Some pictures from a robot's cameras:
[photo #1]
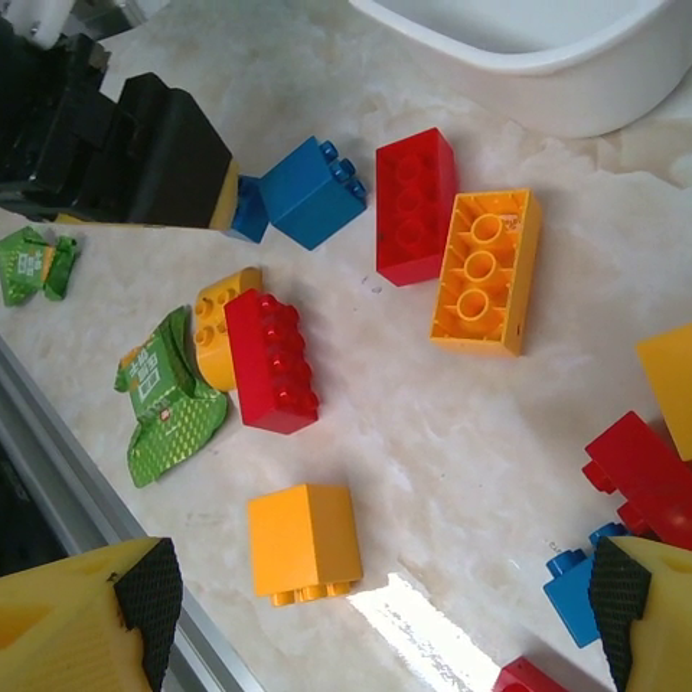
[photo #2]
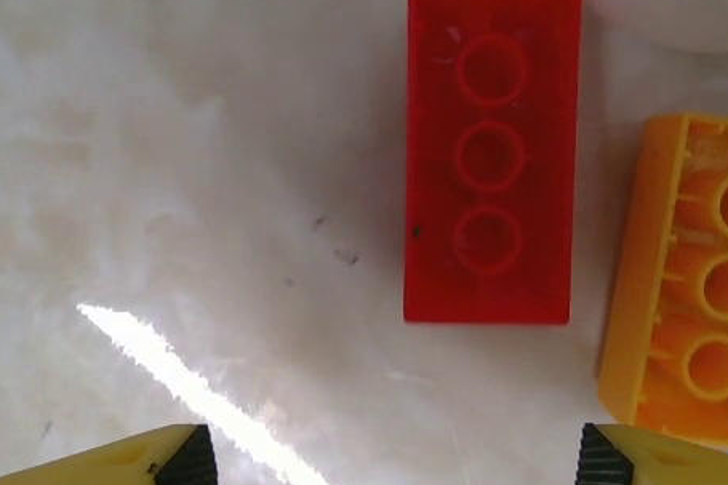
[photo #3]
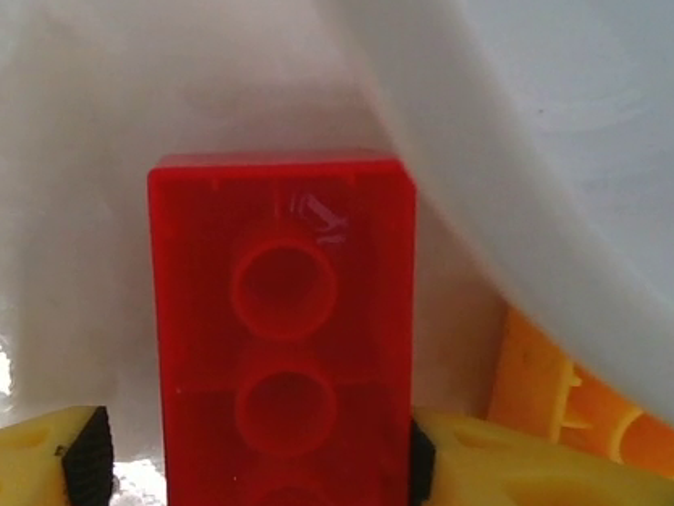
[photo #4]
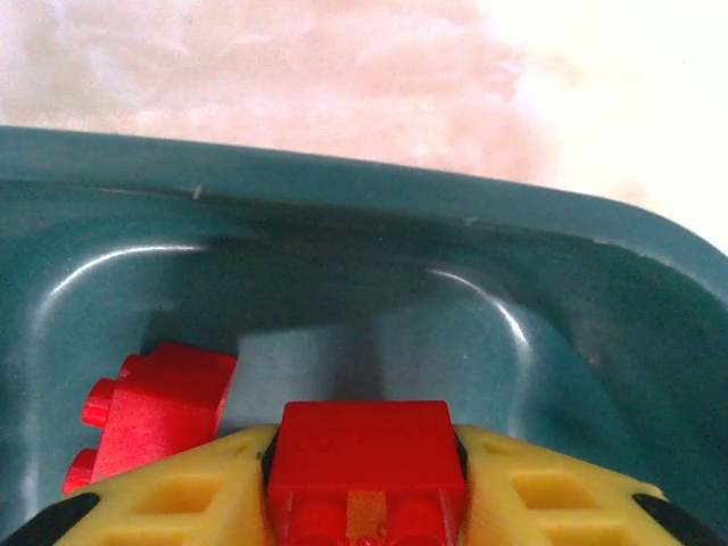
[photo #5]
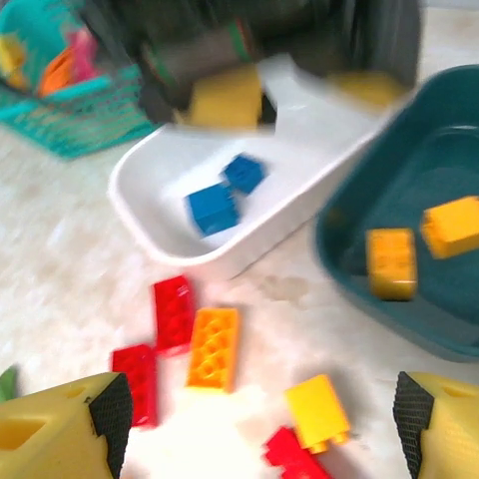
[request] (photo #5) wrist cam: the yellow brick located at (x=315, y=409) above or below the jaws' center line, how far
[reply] 0.140 m down in the wrist view.
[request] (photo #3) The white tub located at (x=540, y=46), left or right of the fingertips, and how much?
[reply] Best guess: 0.043 m right.
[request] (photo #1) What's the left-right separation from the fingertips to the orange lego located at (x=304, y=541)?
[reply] 0.030 m left or so.
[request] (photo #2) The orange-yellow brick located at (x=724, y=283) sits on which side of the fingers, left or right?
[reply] I'd say right.
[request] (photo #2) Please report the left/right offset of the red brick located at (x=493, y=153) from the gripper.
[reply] Around 0.018 m right.
